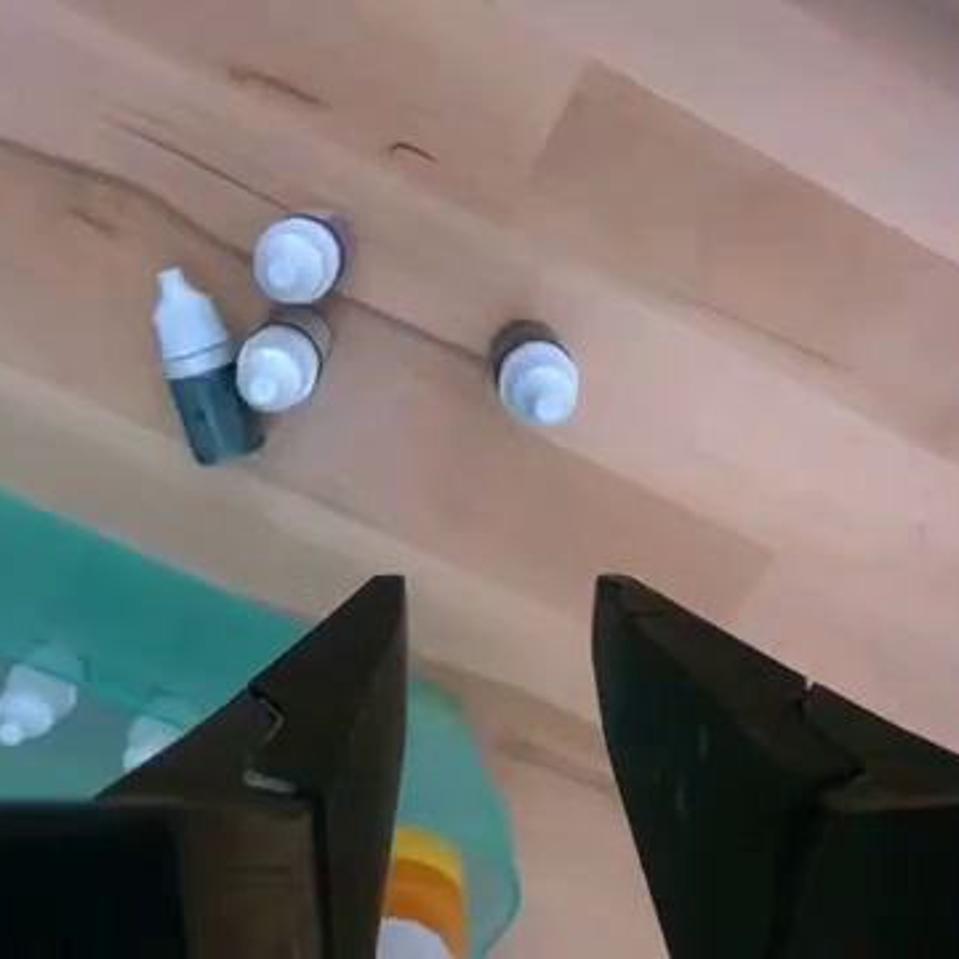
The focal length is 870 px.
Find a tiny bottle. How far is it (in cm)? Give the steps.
Pixel: (283, 355)
Opposite edges: (246, 344), (317, 374)
Size in the image = √((317 − 246)² + (374 − 344)²) = 77 px
Real size ≈ 1.7 cm
Distance = focal length × real size / size in the image = 870 × 1.7 / 77 = 19.2 cm
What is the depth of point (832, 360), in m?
0.226
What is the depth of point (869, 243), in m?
0.215
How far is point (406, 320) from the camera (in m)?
0.223
